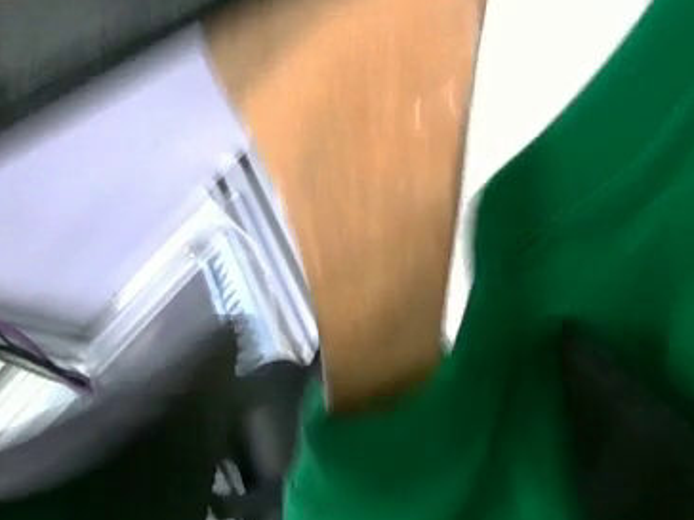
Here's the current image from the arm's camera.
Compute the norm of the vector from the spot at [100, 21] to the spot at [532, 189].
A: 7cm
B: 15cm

A: 7cm

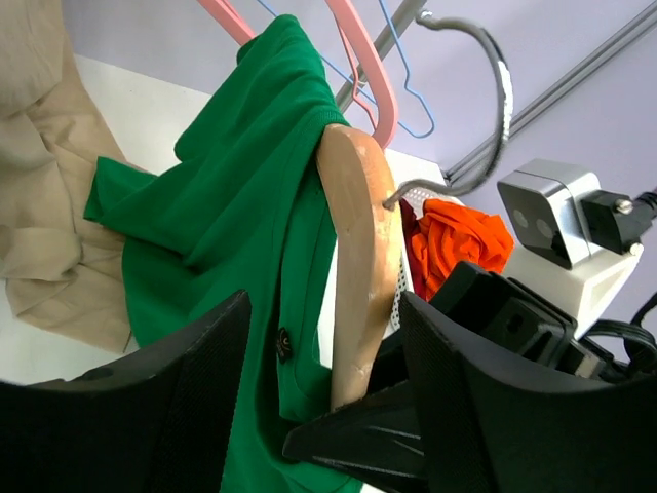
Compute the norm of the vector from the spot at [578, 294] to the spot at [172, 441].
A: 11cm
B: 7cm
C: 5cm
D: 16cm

D: 16cm

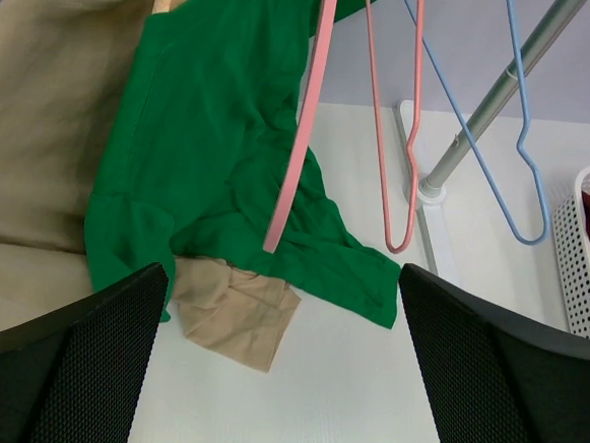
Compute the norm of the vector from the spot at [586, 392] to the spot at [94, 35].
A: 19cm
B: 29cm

B: 29cm

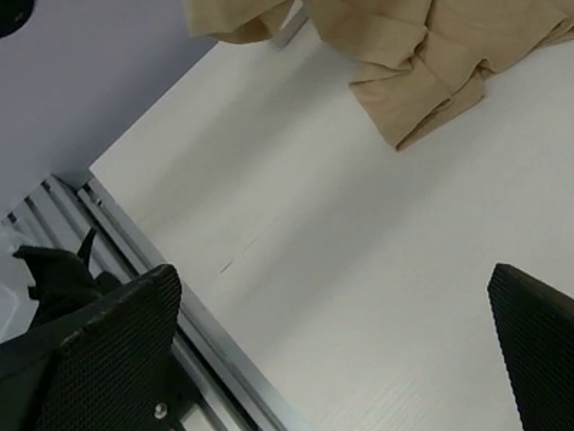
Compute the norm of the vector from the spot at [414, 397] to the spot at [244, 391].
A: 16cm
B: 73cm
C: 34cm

A: 16cm

